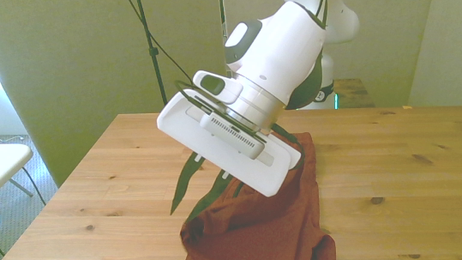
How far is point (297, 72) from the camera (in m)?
0.47
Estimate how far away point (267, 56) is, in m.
0.46
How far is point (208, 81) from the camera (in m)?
0.46
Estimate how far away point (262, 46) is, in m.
0.46
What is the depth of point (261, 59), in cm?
46.1
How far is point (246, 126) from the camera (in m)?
0.48
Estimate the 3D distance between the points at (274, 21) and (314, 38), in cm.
5.9
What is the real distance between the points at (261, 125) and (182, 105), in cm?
11.7
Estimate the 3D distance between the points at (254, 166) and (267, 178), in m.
0.03
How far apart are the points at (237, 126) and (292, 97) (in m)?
0.15
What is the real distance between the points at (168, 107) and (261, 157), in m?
0.15
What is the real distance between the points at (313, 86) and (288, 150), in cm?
14.5
